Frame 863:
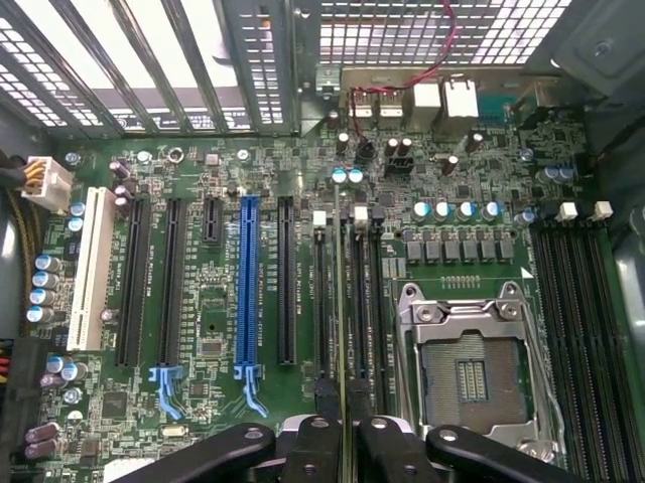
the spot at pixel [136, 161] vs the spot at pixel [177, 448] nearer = spot at pixel [177, 448]
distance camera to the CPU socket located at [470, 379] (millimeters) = 204
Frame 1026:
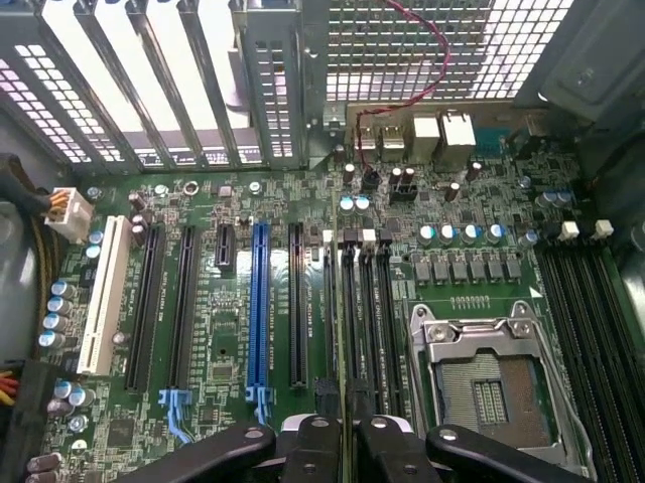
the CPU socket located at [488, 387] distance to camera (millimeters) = 200
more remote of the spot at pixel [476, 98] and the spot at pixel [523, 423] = spot at pixel [476, 98]
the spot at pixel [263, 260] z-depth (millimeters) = 224
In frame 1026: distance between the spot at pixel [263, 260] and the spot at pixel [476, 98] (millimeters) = 156
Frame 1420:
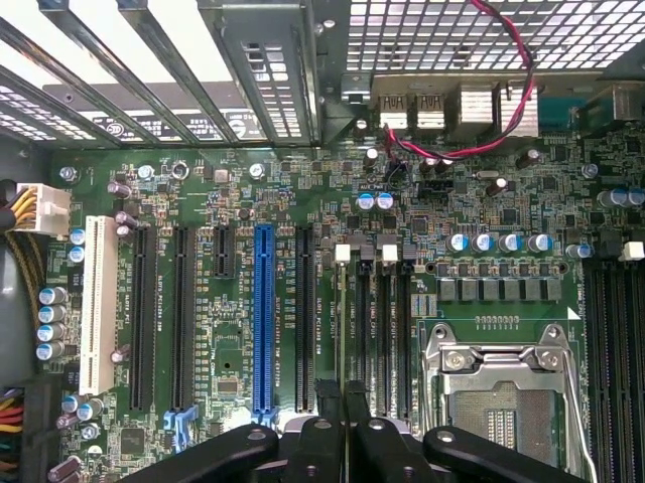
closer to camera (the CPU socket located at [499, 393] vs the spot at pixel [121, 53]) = spot at pixel [121, 53]
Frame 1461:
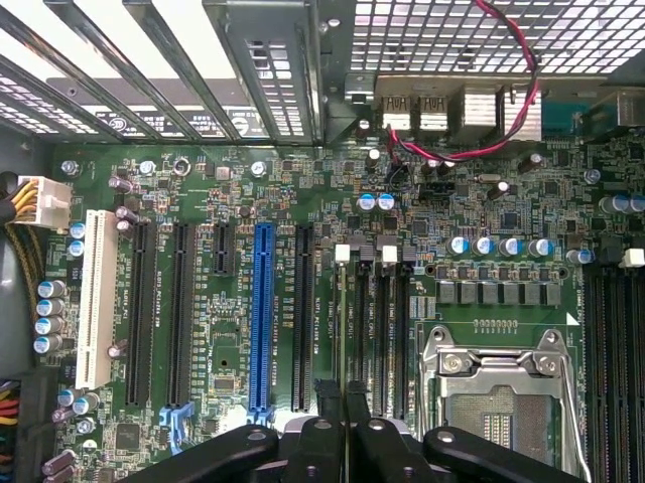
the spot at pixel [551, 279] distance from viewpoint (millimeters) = 198
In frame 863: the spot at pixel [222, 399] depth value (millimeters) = 201
